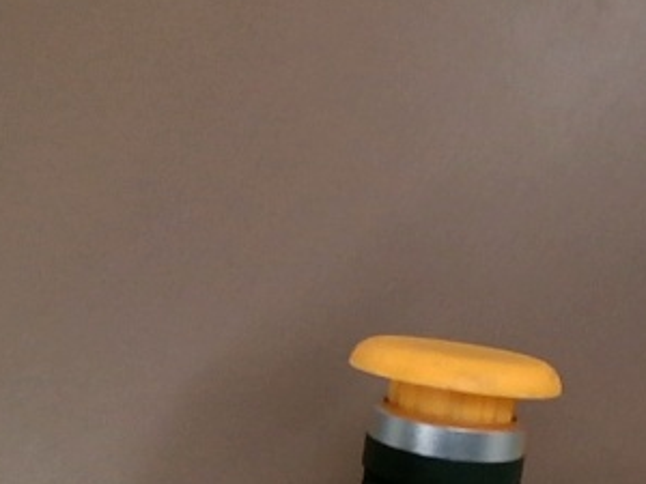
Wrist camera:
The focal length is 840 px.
Query: Estimate the true distance between pixel (x=209, y=330) and pixel (x=231, y=171). [millimeters] Roughly is fine.
Result: I'd say 96 mm.
Query: Determine whether pixel (x=240, y=356) is positioned at a distance of less than 1000 mm from the camera.
Result: yes
Query: How far is pixel (x=621, y=171) from where the picture was taken? [millimeters] Roughly is fine.
Result: It's roughly 475 mm from the lens.
